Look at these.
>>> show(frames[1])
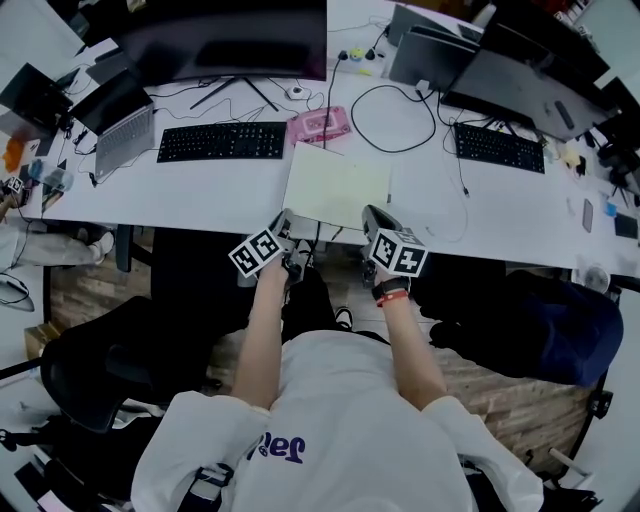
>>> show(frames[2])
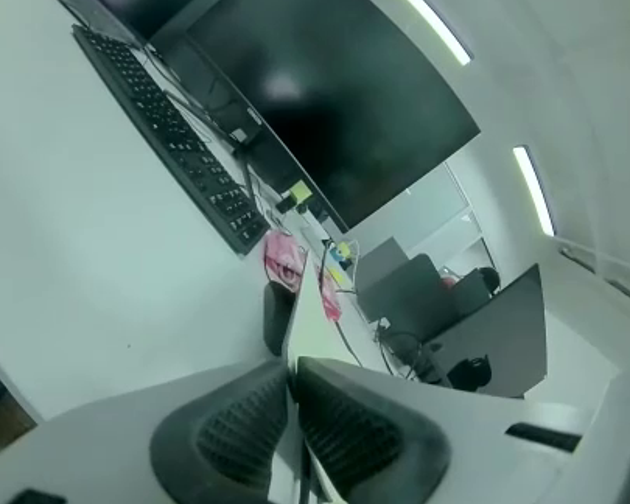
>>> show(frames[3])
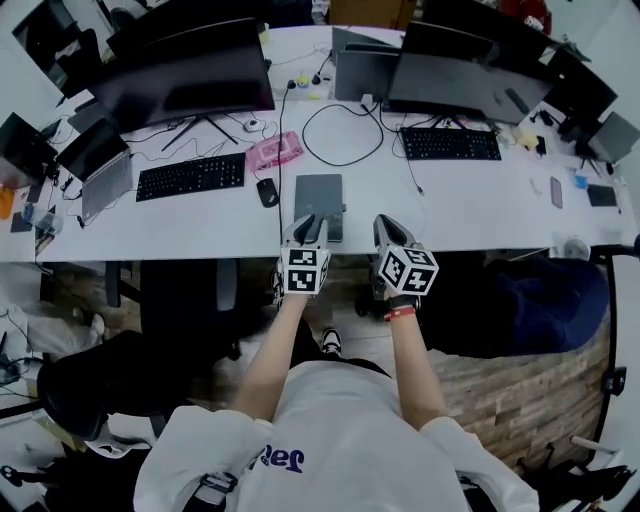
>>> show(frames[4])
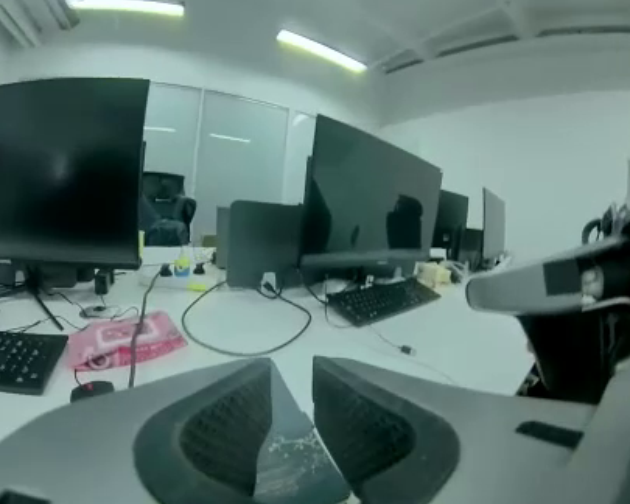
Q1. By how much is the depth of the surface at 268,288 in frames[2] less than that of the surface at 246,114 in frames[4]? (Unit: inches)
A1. 105.6 inches

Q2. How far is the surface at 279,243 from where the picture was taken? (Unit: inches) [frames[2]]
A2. 14.2 inches

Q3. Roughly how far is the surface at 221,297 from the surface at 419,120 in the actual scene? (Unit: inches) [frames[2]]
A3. 18.8 inches

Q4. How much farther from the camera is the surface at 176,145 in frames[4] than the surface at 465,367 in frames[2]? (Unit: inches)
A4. 76.3 inches

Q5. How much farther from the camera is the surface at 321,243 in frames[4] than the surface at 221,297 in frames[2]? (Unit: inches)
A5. 16.0 inches

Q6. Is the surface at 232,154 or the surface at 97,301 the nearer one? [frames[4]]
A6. the surface at 97,301

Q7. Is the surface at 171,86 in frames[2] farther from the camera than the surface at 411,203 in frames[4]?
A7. nope

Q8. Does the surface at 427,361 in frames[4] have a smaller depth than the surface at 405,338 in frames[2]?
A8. yep

